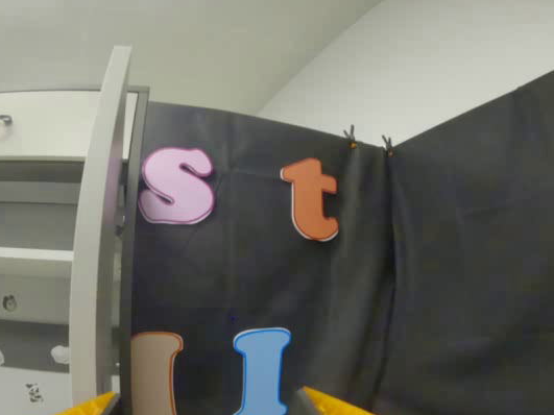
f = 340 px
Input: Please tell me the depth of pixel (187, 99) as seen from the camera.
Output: Around 224.2 centimeters.
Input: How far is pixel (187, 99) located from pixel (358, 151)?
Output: Around 160.6 centimeters.
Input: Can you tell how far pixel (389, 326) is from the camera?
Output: Around 88.5 centimeters.
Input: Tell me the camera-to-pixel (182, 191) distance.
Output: Around 75.7 centimeters.
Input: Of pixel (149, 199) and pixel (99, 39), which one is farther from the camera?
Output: Pixel (99, 39).
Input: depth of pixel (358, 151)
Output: Around 109.5 centimeters.
